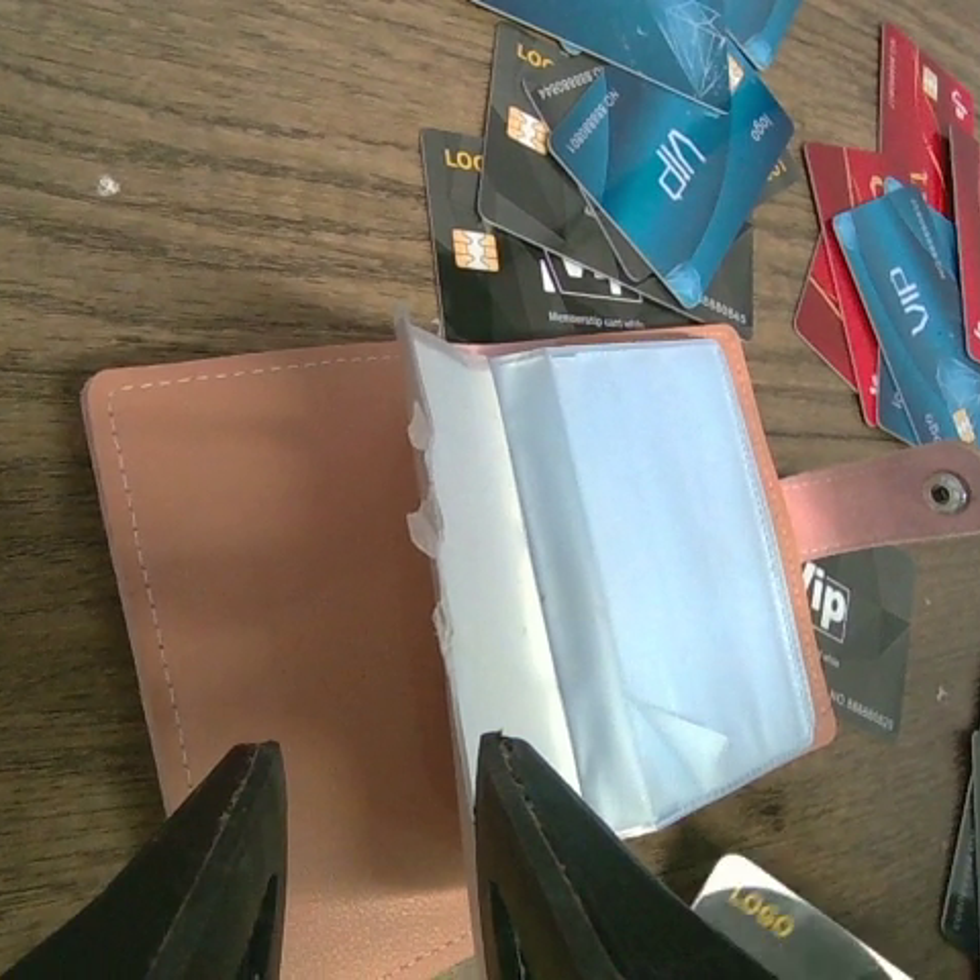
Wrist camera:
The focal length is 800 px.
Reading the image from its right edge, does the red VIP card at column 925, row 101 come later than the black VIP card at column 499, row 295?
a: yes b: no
b
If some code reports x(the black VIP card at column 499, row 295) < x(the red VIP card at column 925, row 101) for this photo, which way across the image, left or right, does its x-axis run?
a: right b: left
a
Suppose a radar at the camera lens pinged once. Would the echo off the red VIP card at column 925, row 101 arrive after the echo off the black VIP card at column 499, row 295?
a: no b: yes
b
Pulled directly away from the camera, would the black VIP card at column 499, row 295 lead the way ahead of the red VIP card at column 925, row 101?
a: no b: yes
a
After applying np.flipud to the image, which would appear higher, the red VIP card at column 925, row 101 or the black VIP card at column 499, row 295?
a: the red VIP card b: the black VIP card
b
